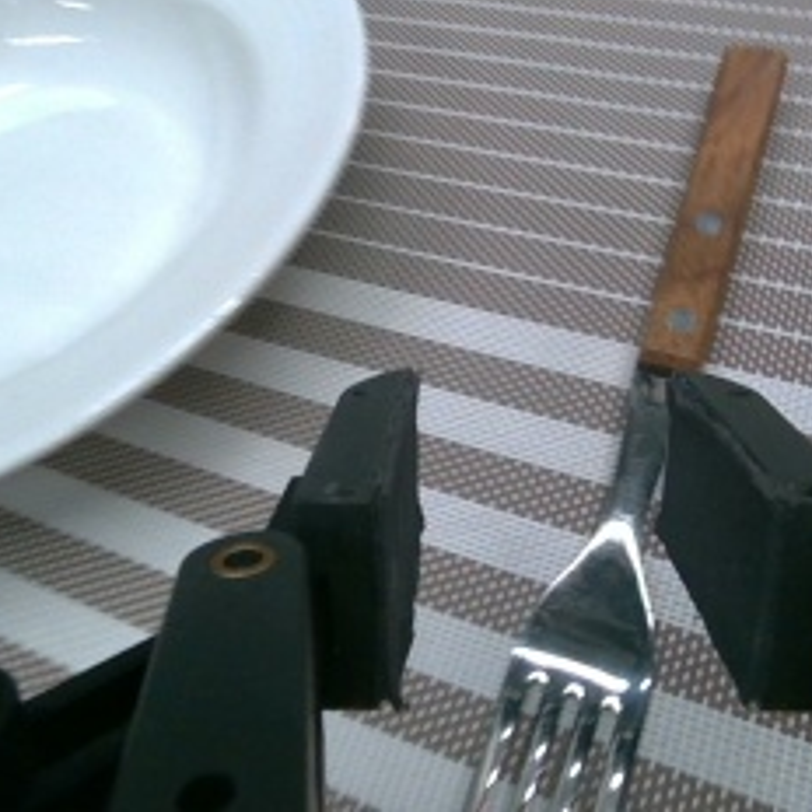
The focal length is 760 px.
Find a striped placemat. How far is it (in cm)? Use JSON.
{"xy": [509, 236], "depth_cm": 18.2}
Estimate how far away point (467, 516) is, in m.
0.146
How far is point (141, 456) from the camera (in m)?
0.163
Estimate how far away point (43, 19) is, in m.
0.229
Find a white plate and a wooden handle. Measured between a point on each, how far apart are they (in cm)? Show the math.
White plate: at (1, 197), depth: about 20.5 cm
Wooden handle: at (712, 197), depth: about 16.9 cm
Offset across the image: about 18.2 cm
Depth offset = 20.5 - 16.9 = 3.6 cm
Total distance = sqrt(offset across the image^2 + depth offset^2) = sqrt(18.2^2 + 3.6^2) = 18.6 cm
